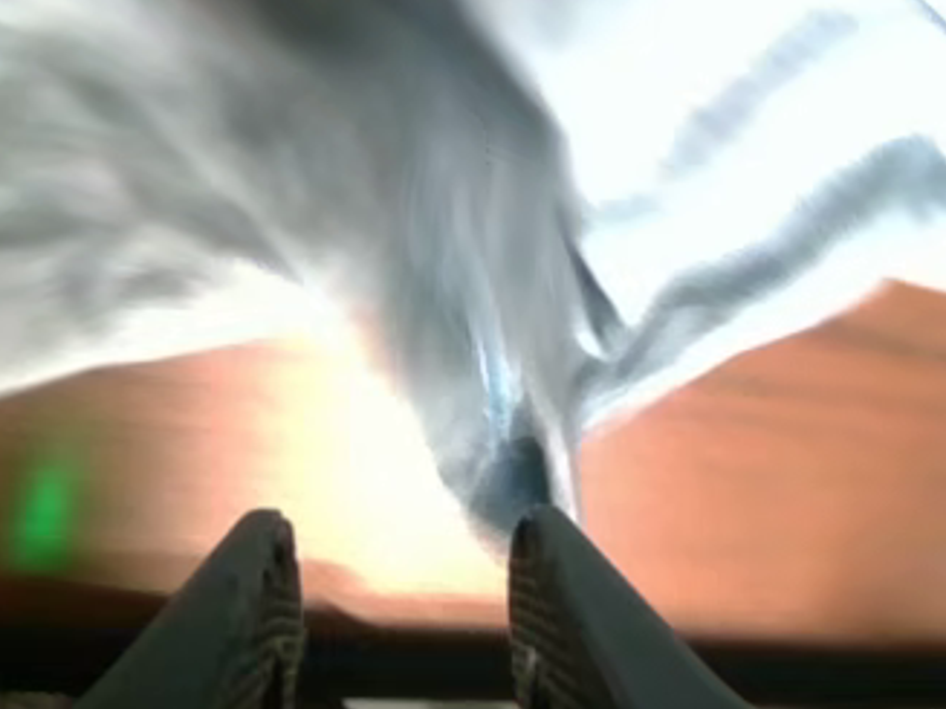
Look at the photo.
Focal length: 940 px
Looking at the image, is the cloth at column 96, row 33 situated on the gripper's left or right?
From what I can see, left.
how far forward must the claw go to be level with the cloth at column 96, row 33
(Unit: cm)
Close to 6.0 centimeters.
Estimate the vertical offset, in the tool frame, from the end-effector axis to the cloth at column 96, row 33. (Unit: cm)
Go 3.8 centimeters up.
